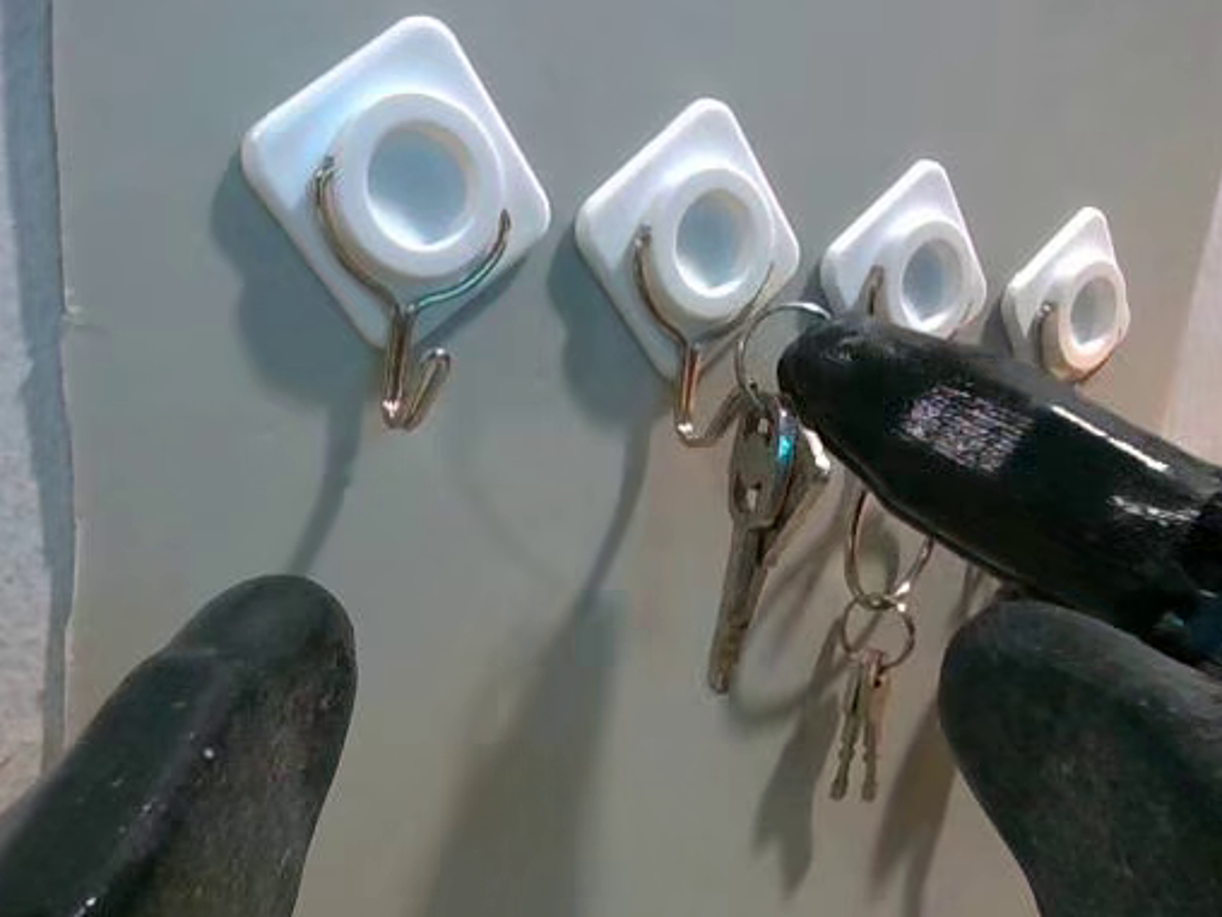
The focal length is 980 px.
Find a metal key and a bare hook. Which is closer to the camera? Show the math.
Metal key: pixel (763, 448), depth ≈ 21.9 cm
Bare hook: pixel (412, 376), depth ≈ 18.1 cm
Comparison: 18.1 < 21.9
Closer: bare hook
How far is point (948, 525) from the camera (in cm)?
15.9
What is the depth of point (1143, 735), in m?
0.073
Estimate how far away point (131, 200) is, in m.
0.153
